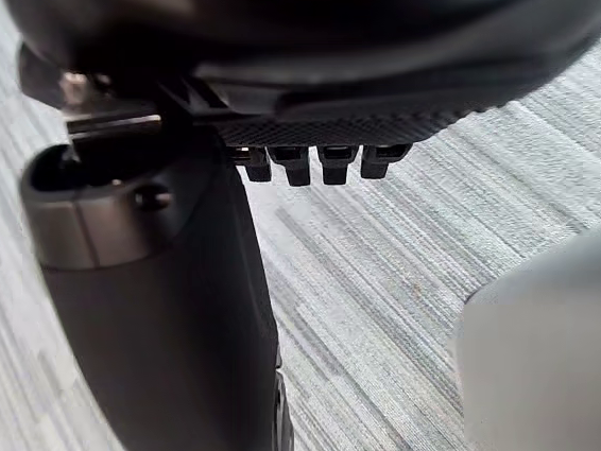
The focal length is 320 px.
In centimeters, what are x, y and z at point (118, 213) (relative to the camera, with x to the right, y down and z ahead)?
(-2.4, -0.2, 4.2)

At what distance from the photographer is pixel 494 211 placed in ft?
1.68

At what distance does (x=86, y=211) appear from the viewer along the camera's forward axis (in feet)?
0.13

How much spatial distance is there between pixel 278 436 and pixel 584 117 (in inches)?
25.45

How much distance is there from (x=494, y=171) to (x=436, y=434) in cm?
43.2

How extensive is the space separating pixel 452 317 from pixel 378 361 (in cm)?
14.3

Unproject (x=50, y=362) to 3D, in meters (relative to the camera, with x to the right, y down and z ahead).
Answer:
(-0.620, 0.340, 0.788)

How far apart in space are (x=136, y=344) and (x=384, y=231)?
54.6 cm

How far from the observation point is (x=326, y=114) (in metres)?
0.06

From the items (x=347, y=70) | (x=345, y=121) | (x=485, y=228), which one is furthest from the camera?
(x=485, y=228)

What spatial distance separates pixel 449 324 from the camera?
51.6cm

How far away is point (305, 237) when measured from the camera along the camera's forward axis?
610 millimetres

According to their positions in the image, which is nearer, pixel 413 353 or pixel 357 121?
pixel 357 121

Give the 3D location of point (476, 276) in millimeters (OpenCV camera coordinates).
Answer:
(283, 82, 511)

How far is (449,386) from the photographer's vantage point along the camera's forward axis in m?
0.51

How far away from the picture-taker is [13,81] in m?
0.97

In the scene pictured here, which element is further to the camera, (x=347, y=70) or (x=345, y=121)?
(x=345, y=121)

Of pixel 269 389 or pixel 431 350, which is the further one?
pixel 431 350

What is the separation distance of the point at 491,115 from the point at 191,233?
61.8 cm

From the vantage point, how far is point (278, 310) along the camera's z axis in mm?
608

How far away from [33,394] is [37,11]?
108.7 cm

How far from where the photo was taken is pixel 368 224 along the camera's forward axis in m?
0.57

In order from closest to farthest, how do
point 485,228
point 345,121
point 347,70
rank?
point 347,70, point 345,121, point 485,228
